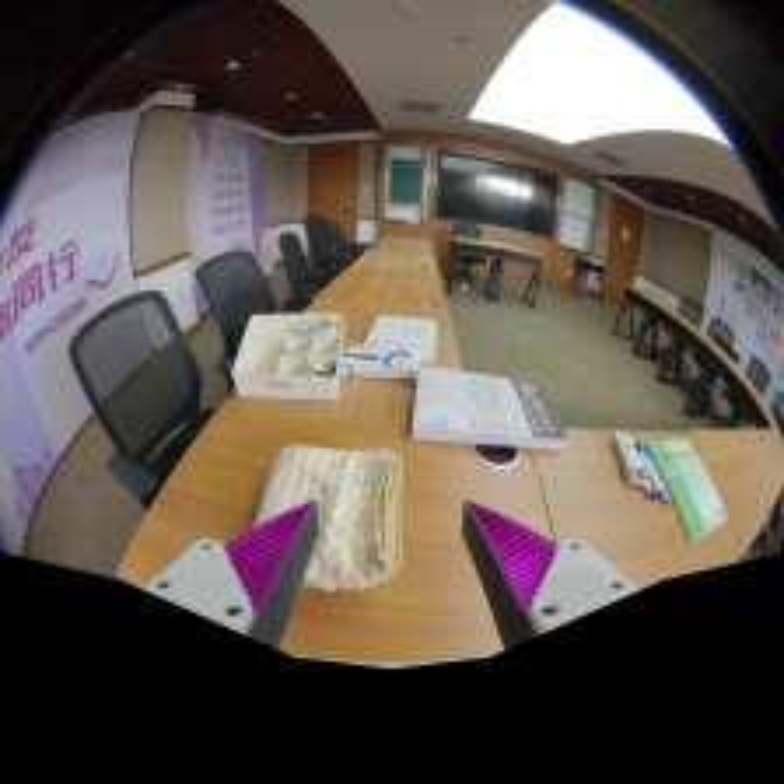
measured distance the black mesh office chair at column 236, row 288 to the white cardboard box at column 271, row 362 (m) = 0.896
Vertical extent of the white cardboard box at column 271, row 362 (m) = 0.104
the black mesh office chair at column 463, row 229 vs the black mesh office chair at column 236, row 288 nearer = black mesh office chair at column 236, row 288
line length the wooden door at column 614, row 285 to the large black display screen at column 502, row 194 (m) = 3.258
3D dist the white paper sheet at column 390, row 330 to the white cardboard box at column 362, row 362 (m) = 0.229
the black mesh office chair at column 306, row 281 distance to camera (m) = 1.952
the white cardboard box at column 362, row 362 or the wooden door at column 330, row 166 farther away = wooden door
